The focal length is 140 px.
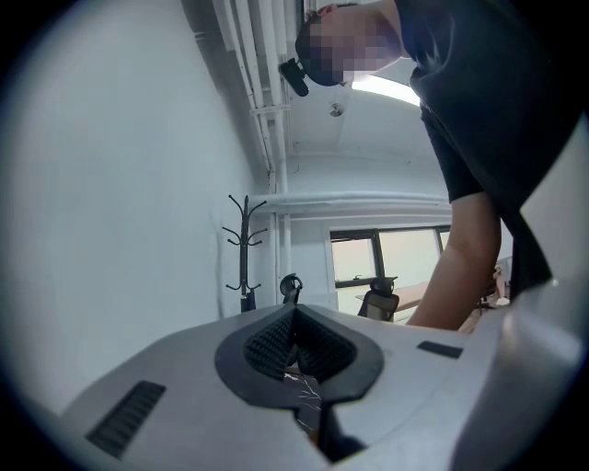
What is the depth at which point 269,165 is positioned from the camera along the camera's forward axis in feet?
6.435

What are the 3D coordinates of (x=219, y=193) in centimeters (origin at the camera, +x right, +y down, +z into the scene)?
(-64.0, -37.5, 108.6)

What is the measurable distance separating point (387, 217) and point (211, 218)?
2673 millimetres

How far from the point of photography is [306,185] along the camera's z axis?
210.5cm

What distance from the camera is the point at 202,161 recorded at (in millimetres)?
822

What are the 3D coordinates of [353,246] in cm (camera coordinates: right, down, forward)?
(106.2, 16.0, 233.9)

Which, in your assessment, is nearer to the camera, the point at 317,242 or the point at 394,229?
the point at 317,242

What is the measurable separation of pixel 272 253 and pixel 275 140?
63.99 inches

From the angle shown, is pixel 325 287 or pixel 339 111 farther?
pixel 325 287

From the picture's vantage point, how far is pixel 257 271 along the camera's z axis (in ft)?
6.139

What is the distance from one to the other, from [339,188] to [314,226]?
29.14 inches

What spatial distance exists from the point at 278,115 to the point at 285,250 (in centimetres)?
165.4

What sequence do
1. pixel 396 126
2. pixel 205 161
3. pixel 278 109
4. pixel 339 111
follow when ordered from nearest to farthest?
pixel 205 161
pixel 278 109
pixel 339 111
pixel 396 126

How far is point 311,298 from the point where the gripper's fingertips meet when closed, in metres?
1.961

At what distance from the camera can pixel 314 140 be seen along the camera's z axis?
7.036 ft

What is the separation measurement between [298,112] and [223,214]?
187.1 centimetres

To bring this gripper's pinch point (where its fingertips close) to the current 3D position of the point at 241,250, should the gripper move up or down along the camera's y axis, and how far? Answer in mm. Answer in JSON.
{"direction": "down", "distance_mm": 49}

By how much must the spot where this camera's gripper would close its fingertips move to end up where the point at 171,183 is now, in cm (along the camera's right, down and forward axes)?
(-66.2, -34.1, 46.5)

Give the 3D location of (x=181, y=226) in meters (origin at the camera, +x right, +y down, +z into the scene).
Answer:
(-0.639, -0.059, 0.667)

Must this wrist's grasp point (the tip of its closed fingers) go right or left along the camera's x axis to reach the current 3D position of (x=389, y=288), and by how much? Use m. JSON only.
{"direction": "right", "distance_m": 0.823}

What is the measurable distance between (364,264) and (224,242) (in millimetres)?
2218

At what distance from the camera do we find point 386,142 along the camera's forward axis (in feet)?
6.599

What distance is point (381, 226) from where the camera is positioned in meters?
2.194

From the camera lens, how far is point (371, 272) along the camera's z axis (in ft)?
7.320

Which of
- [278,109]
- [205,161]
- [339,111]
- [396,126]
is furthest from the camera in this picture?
[396,126]

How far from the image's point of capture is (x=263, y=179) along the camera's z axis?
2.143 meters

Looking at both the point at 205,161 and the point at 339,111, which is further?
the point at 339,111
